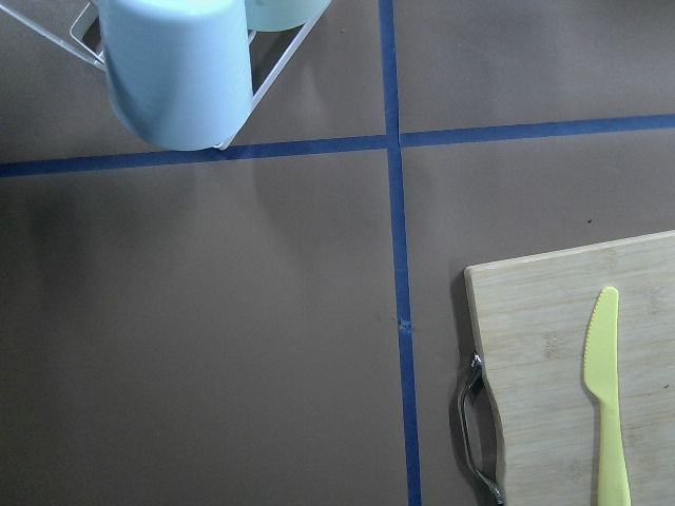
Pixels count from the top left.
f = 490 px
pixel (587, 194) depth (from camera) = 35 cm
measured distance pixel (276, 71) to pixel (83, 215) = 17 cm
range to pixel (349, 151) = 35 cm
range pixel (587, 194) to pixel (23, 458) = 46 cm
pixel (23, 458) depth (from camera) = 37 cm
